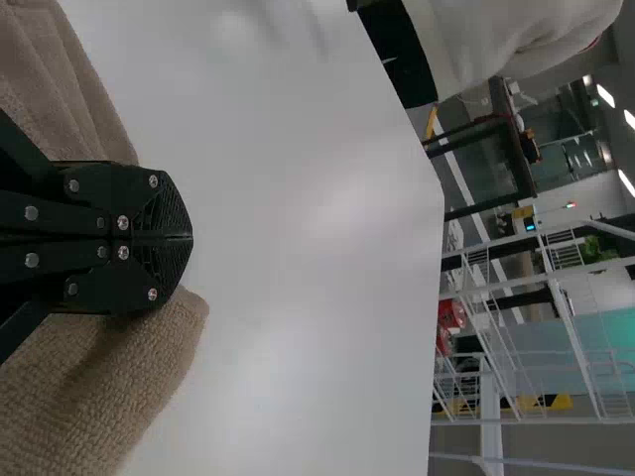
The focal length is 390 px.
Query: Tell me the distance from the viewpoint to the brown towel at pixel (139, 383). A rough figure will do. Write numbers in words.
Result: Seven inches.
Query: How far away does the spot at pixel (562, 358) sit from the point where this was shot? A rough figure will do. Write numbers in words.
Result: Seventy-nine inches.
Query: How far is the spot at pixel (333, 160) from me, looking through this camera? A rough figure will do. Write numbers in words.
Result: Seventeen inches.
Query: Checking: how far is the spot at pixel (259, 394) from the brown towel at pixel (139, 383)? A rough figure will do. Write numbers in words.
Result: Four inches.
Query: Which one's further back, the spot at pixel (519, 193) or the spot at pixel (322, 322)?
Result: The spot at pixel (519, 193).
